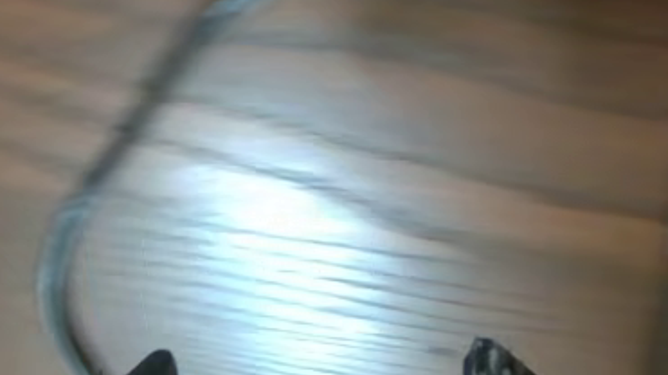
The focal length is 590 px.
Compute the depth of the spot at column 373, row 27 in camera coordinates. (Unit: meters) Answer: Roughly 0.136 m from the viewpoint.
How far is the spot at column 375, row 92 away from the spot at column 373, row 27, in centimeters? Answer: That's roughly 1.5 cm.
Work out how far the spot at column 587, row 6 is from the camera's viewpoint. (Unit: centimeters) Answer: It's 12.8 cm away.
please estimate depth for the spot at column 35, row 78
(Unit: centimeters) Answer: Roughly 15.1 cm from the viewpoint.
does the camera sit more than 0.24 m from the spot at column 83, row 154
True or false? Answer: false
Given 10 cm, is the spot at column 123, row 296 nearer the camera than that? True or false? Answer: false
